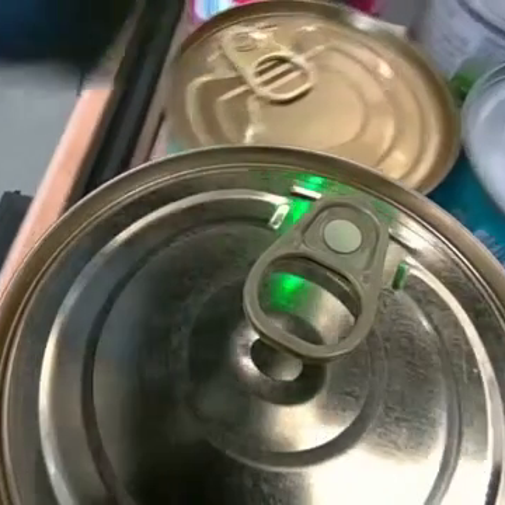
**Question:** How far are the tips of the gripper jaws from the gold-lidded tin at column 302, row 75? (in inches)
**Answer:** 3.1

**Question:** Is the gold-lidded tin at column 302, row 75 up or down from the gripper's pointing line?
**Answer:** up

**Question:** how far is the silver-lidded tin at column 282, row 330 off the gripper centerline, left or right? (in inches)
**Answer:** right by 0.1

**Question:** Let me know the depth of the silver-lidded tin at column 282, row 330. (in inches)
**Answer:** 3.0

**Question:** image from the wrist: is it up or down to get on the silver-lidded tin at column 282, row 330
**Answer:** up

